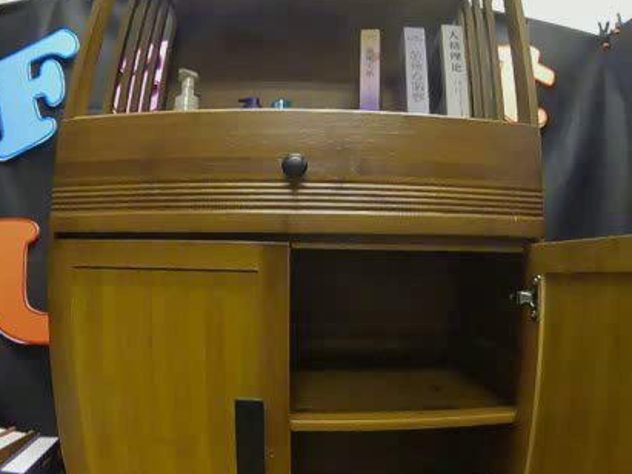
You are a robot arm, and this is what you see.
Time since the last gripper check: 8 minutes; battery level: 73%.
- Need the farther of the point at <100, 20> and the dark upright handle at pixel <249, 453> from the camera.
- The point at <100, 20> sits farther back.
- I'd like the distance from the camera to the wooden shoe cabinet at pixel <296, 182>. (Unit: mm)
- 488 millimetres from the camera.
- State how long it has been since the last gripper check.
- It has been 8 minutes since the last gripper check.
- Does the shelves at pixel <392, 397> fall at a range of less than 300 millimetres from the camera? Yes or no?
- no
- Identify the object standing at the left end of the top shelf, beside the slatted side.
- It is a pale pump bottle.
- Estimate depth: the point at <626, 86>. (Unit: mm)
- Maybe 1070 millimetres.
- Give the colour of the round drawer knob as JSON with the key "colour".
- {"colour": "black"}
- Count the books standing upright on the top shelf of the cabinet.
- There are three books standing upright on the top shelf.
